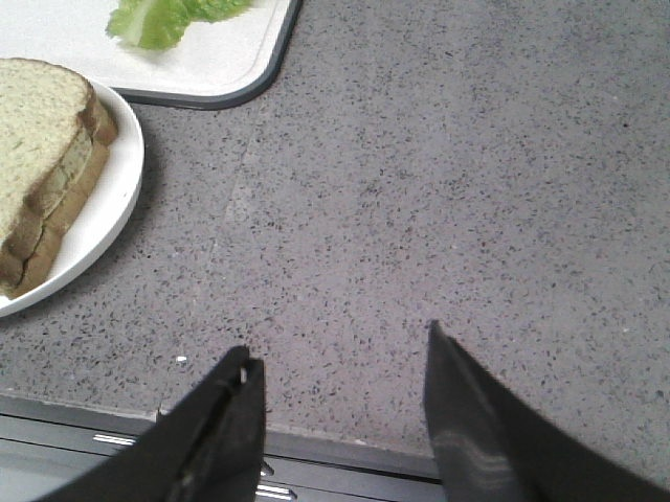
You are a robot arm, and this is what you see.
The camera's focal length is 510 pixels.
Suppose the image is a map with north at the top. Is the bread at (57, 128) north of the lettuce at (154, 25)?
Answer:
no
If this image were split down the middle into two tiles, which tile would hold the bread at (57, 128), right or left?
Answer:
left
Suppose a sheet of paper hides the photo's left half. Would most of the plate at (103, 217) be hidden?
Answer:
yes
